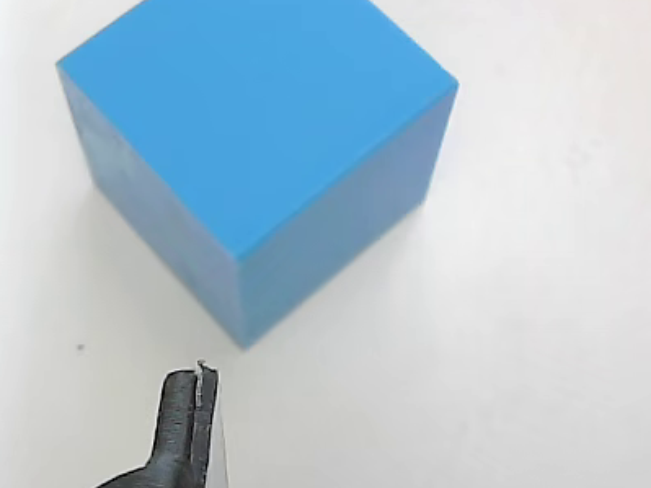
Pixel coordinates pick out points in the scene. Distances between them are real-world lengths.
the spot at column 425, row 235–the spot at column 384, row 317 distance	0.021 m
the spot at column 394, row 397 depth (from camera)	0.229 m
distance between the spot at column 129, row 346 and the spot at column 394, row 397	0.055 m
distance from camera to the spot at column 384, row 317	0.236 m
